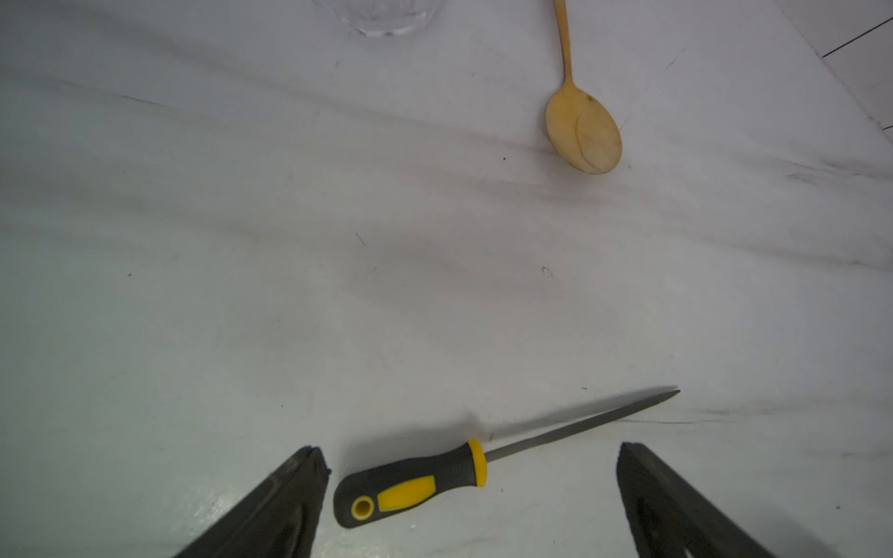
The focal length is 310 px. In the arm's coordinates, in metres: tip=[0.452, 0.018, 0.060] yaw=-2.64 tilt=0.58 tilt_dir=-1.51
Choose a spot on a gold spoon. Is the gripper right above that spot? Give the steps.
Gold spoon: pixel (584, 134)
Where the gripper would land: (432, 408)
Gap right in the picture ~ 0.070 m
Gap up in the picture ~ 0.118 m
Picture right, in the arm's axes = (cos(yaw), sin(yaw)) = (cos(-2.64), sin(-2.64)) = (-0.877, -0.481)
Picture up, in the arm's axes = (-sin(yaw), cos(yaw)) = (0.481, -0.877)
Move = gap right * picture right + gap up * picture up = 0.070 * (-0.877, -0.481) + 0.118 * (0.481, -0.877) = (-0.005, -0.137) m
New position = tip + move = (0.452, 0.018) + (-0.005, -0.137) = (0.447, -0.119) m
Length of the move = sqrt((-0.005)**2 + (-0.137)**2) = 0.137 m
Lined up (within 0.02 m)? 0.137 >= 0.02, so no
